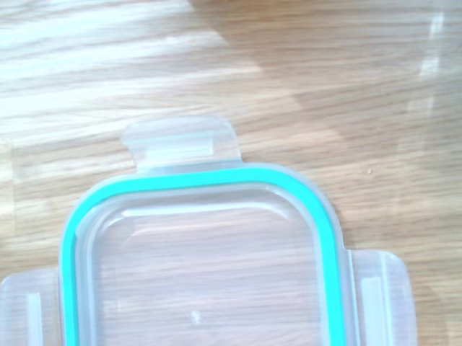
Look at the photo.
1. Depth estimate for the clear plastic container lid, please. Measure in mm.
197 mm.
